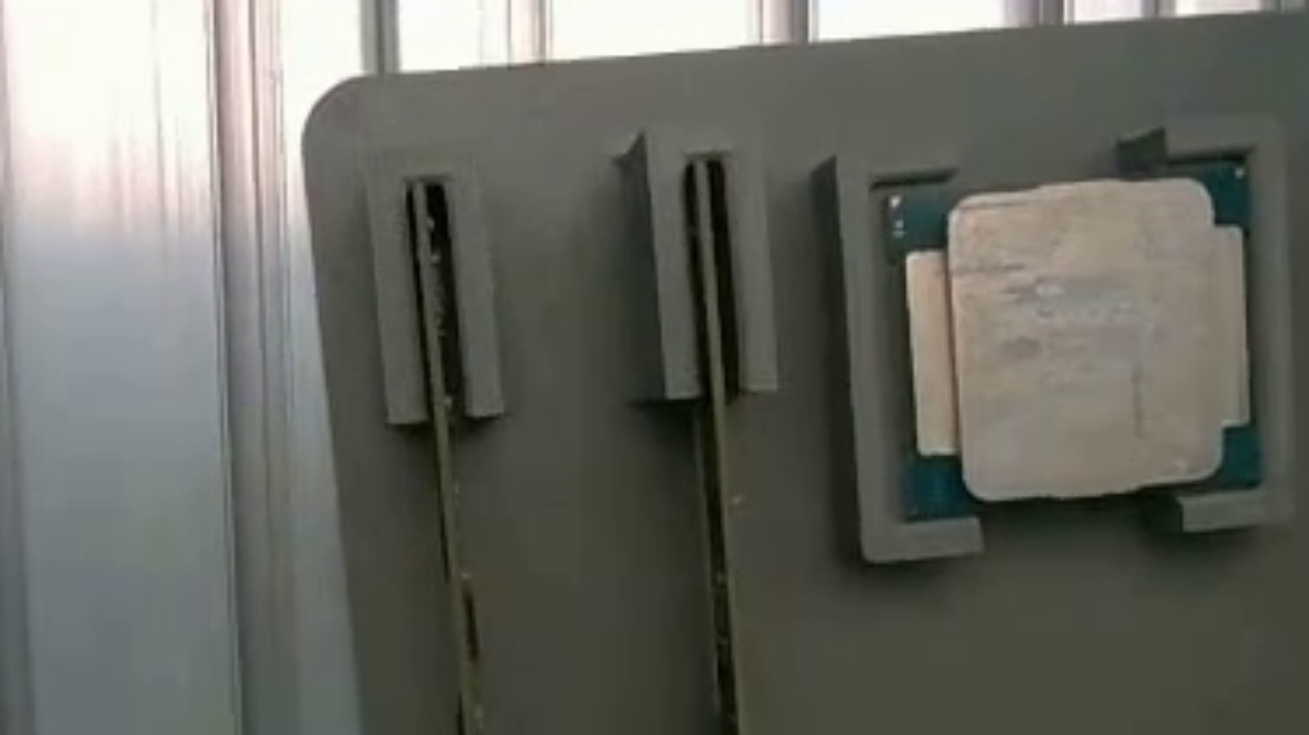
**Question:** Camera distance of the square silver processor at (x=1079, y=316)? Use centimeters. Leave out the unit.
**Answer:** 19.1

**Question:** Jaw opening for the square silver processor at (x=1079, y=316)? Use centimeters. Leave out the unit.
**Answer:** 4.8

